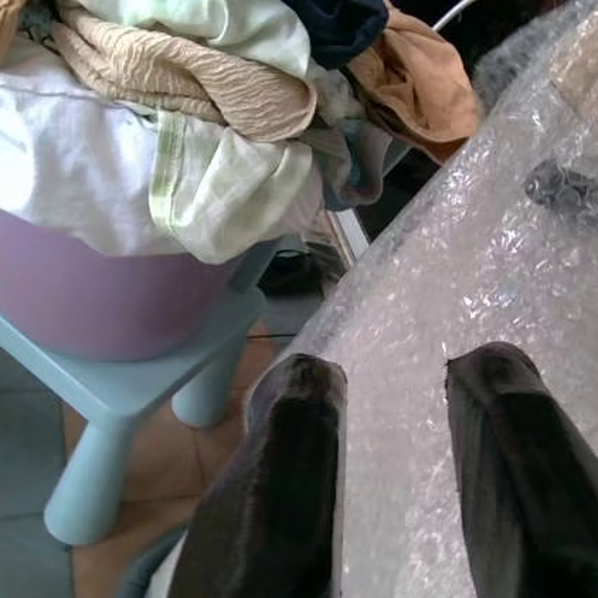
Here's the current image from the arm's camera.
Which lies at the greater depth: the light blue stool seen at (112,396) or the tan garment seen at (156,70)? light blue stool
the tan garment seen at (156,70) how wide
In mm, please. 40
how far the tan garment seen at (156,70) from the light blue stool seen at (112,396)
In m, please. 0.316
